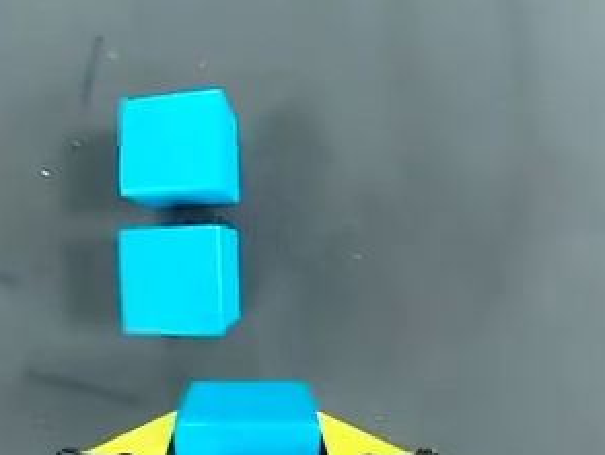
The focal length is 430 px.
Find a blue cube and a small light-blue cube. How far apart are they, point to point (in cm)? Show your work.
Blue cube: pixel (178, 136), depth ≈ 11.9 cm
Small light-blue cube: pixel (178, 270), depth ≈ 11.9 cm
Difference in the image plane ≈ 3.8 cm
Depth difference = 11.9 − 11.9 = 0.0 cm
Distance = √(difference in the image plane² + depth difference²) = √(3.8² + 0.0²) = 3.8 cm
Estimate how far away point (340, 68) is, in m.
0.142
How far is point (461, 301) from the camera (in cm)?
13.8
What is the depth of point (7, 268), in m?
0.158
